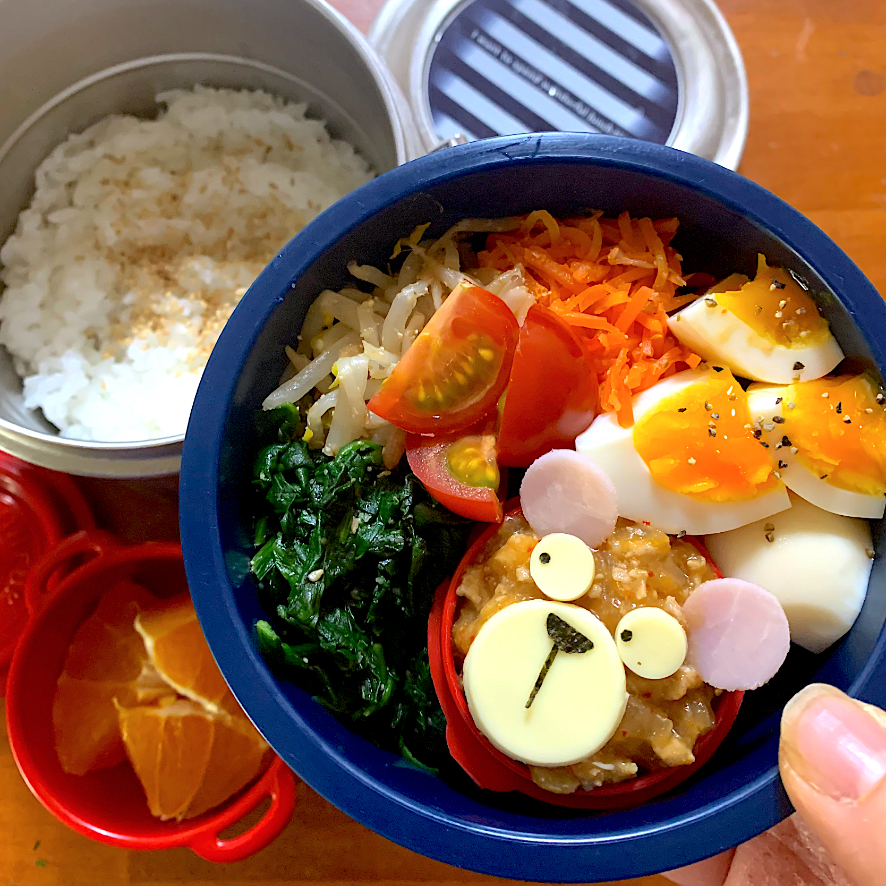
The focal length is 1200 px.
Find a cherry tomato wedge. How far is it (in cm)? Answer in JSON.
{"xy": [546, 392], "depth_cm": 20.8}
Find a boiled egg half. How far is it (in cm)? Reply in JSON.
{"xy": [687, 457], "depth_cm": 20.5}
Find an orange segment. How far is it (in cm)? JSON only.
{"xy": [102, 682], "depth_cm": 26.0}
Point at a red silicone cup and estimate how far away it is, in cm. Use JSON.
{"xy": [513, 770], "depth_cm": 20.5}
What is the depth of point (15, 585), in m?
0.276
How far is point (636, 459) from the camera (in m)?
0.208
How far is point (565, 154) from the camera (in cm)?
20.4
